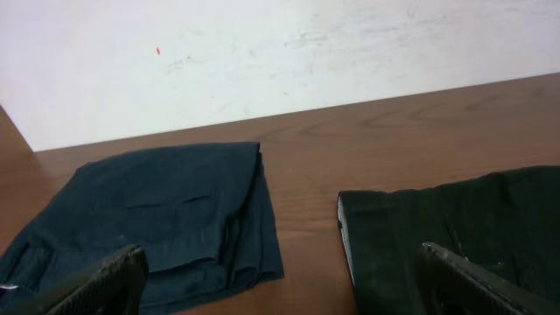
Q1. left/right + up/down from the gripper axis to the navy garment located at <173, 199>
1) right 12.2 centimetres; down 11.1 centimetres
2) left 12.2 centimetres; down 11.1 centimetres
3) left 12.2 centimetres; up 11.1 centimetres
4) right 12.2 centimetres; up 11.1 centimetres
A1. 2

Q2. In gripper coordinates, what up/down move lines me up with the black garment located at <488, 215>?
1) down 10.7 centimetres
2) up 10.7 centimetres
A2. 1

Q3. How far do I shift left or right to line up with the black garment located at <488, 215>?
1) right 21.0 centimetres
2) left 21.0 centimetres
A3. 1

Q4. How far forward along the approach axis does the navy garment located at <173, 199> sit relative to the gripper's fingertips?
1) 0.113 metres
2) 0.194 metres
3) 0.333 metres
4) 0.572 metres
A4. 2

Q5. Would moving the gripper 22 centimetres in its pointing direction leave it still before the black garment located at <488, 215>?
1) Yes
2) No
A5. 2

